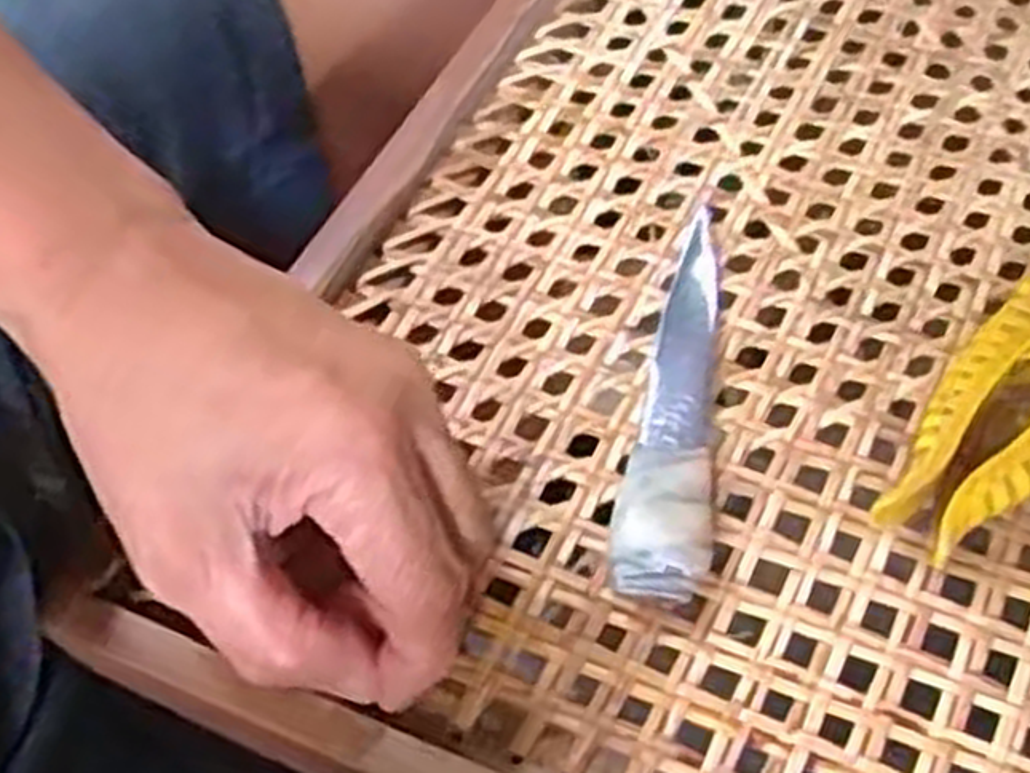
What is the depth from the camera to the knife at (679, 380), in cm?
37.5
